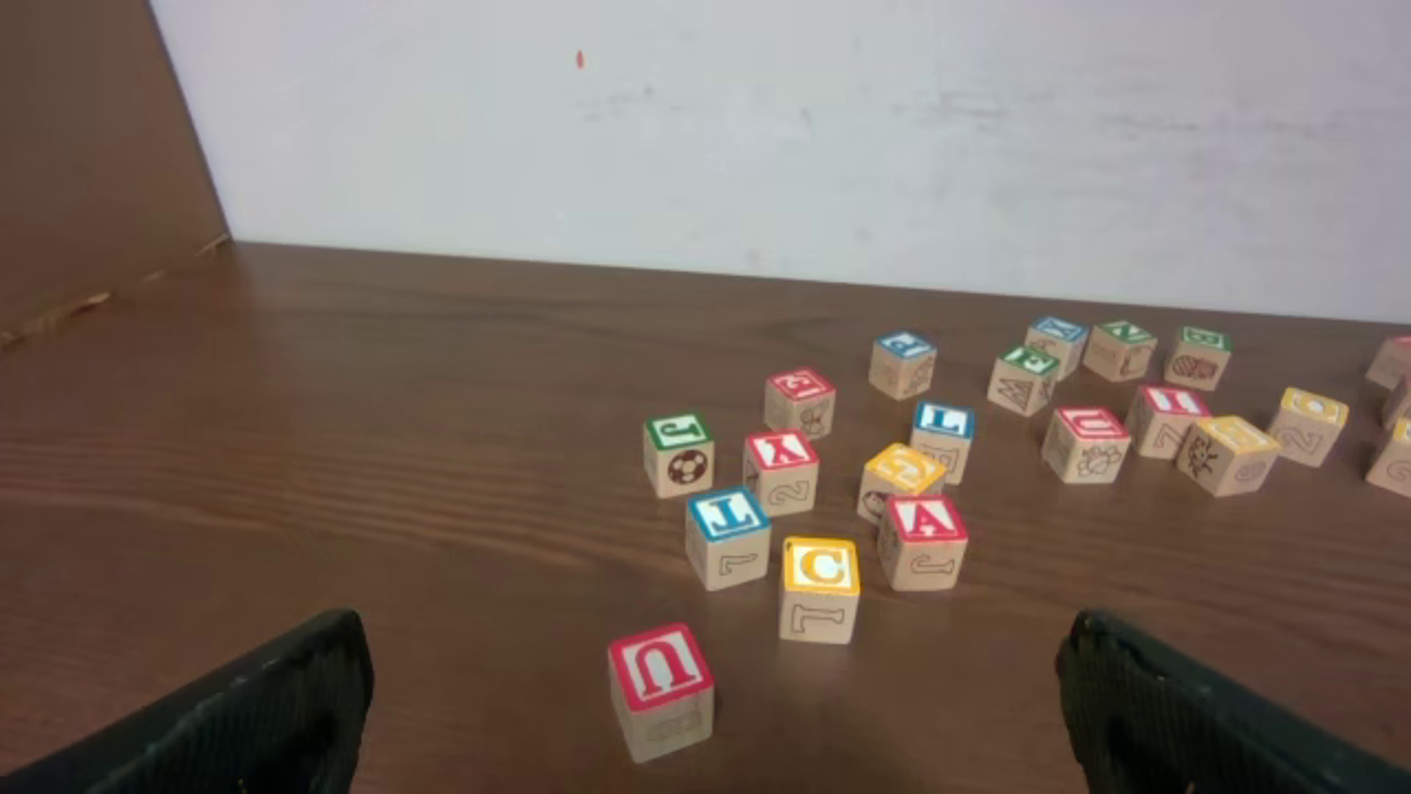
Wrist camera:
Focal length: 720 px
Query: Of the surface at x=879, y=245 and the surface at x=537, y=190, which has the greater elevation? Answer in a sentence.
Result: The one that's higher is the surface at x=537, y=190.
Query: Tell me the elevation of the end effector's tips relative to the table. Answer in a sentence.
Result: The fingertips are 16.2 cm off the table.
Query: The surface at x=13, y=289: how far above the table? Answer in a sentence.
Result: Measured up from the table, the surface at x=13, y=289 is at 3.2 cm.
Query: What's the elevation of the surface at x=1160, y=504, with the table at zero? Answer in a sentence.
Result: The surface at x=1160, y=504 is 0.0 cm above the table.
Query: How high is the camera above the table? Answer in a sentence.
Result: The camera is 24.2 cm above the table.
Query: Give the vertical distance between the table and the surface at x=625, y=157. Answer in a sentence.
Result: Measured up from the table, the surface at x=625, y=157 is at 9.4 cm.
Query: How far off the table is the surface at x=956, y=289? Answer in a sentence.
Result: Relative to the table, the height of the surface at x=956, y=289 is 0.0 cm.
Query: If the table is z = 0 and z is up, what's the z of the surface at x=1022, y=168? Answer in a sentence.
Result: The surface at x=1022, y=168 is 10.3 cm above the table.
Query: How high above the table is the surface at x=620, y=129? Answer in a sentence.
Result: Relative to the table, the height of the surface at x=620, y=129 is 11.5 cm.
